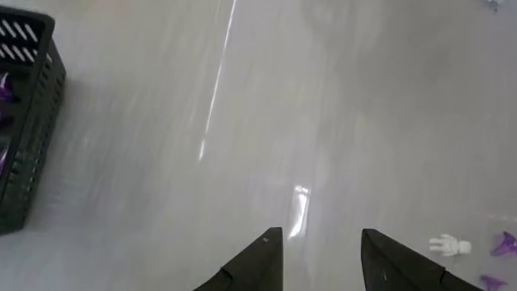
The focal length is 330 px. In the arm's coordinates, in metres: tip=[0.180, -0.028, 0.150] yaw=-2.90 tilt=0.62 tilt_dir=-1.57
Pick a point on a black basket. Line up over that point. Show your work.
Black basket: at (10, 45)
Where the gripper would land: (273, 258)
Error right in the image ≈ -0.198 m
Error up in the image ≈ 0.150 m
Image right, in the arm's axes = (cos(yaw), sin(yaw)) = (cos(-2.90), sin(-2.90)) = (-0.971, -0.239)
Image up, in the arm's axes = (-sin(yaw), cos(yaw)) = (0.239, -0.971)
Move = error right * image right + error up * image up = -0.198 * (-0.971, -0.239) + 0.150 * (0.239, -0.971) = (0.228, -0.098) m
Target = tip + move = (0.180, -0.028) + (0.228, -0.098) = (0.408, -0.126) m
Length of the move = sqrt(0.228^2 + (-0.098)^2) = 0.248 m
Lined up to begin with (within 0.02 m)? 0.248 >= 0.02, so no
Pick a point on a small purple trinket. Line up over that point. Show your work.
Small purple trinket: at (508, 246)
Where the gripper would land: (273, 258)
Error right in the image ≈ 0.214 m
Error up in the image ≈ 0.011 m
Image right, in the arm's axes = (cos(yaw), sin(yaw)) = (cos(-2.90), sin(-2.90)) = (-0.971, -0.239)
Image up, in the arm's axes = (-sin(yaw), cos(yaw)) = (0.239, -0.971)
Move = error right * image right + error up * image up = 0.214 * (-0.971, -0.239) + 0.011 * (0.239, -0.971) = (-0.205, -0.062) m
Target = tip + move = (0.180, -0.028) + (-0.205, -0.062) = (-0.025, -0.090) m
Length of the move = sqrt((-0.205)^2 + (-0.062)^2) = 0.214 m
Lined up to begin with (within 0.02 m)? 0.214 >= 0.02, so no
